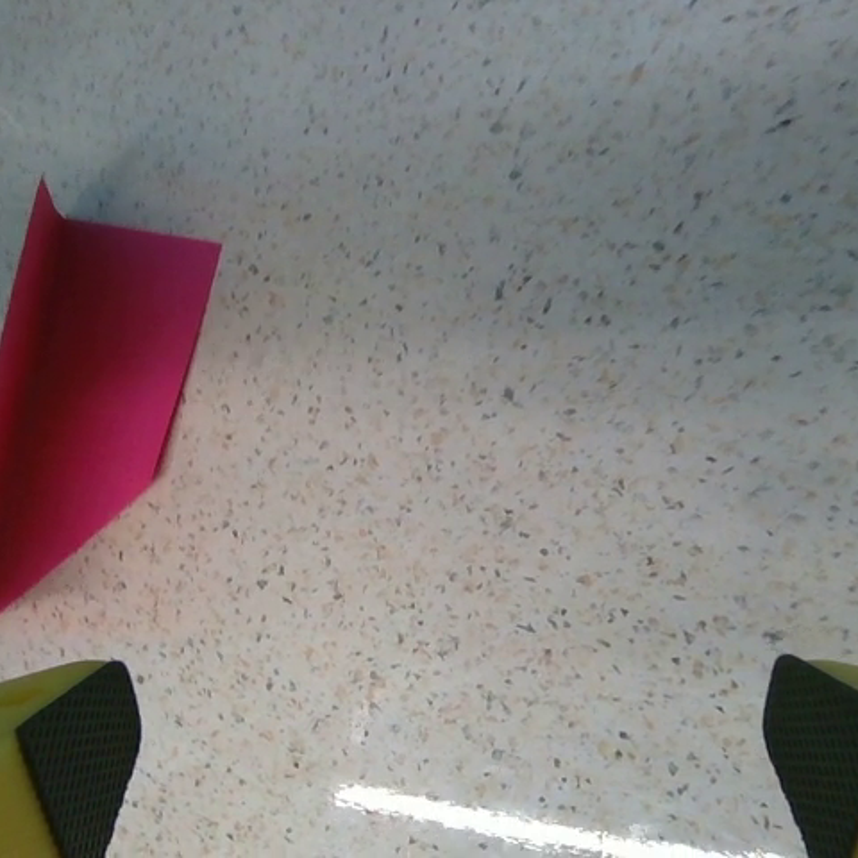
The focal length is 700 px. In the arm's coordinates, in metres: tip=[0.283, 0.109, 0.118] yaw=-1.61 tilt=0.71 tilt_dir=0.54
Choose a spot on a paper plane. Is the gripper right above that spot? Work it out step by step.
Paper plane: at (74, 420)
Going straight down, the gripper lands at: (622, 603)
Gap right in the picture ≈ -0.224 m
Gap up in the picture ≈ 0.066 m
Picture right, in the arm's axes = (cos(yaw), sin(yaw)) = (cos(-1.61), sin(-1.61)) = (-0.039, -0.999)
Picture up, in the arm's axes = (-sin(yaw), cos(yaw)) = (0.999, -0.039)
Move = gap right × picture right + gap up × picture up = -0.224 × (-0.039, -0.999) + 0.066 × (0.999, -0.039) = (0.075, 0.221) m
Target = tip + move = (0.283, 0.109) + (0.075, 0.221) = (0.358, 0.330) m
Length of the move = √(0.075² + 0.221²) = 0.233 m
Lined up (within 0.02 m)? 0.233 ≥ 0.02, so no
